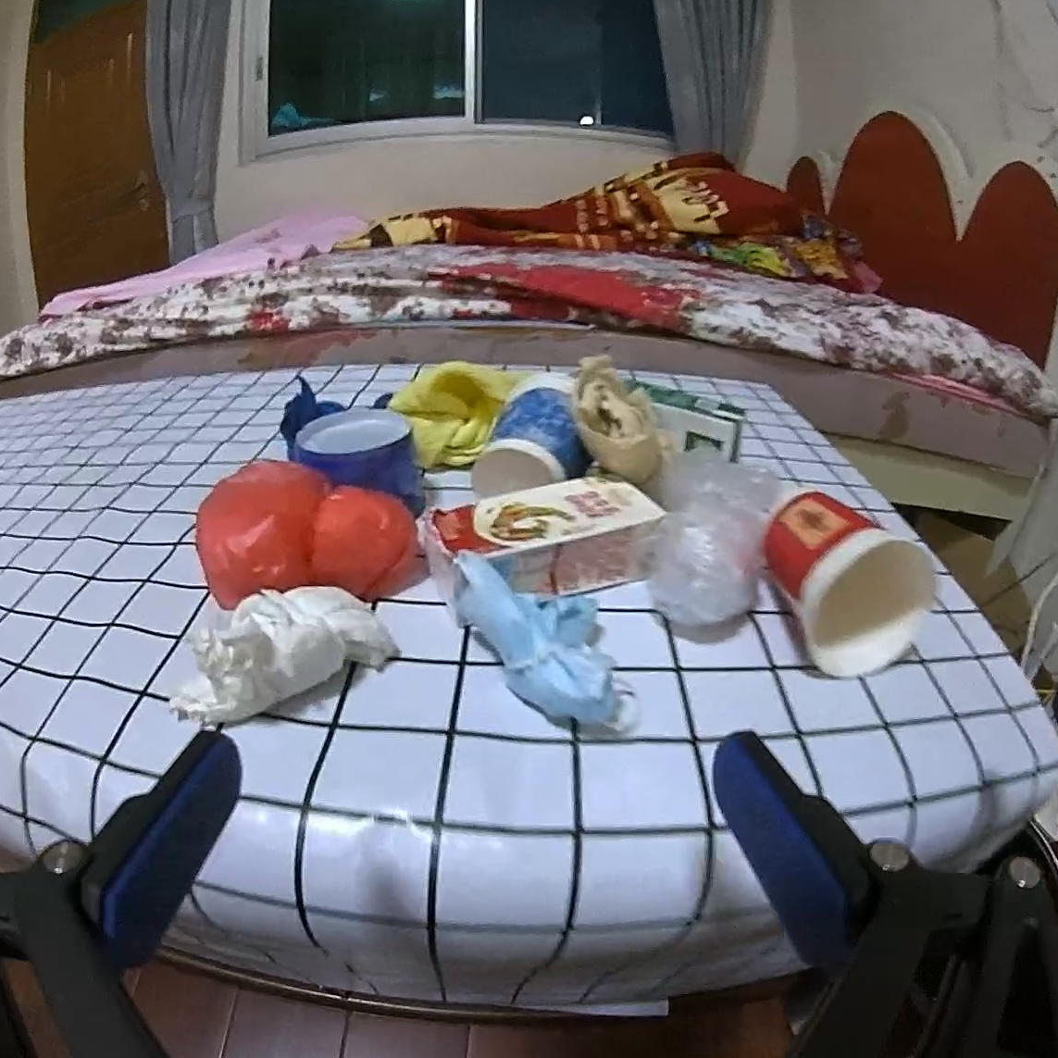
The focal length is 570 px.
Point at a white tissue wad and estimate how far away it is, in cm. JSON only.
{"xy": [280, 643], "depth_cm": 20.2}
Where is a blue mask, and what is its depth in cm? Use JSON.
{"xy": [541, 640], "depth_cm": 20.5}
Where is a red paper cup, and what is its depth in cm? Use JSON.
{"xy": [860, 589], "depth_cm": 19.6}
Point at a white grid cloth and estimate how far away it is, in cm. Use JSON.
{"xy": [495, 844], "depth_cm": 16.9}
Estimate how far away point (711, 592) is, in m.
0.228
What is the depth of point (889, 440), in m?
0.658
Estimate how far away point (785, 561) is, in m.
0.227
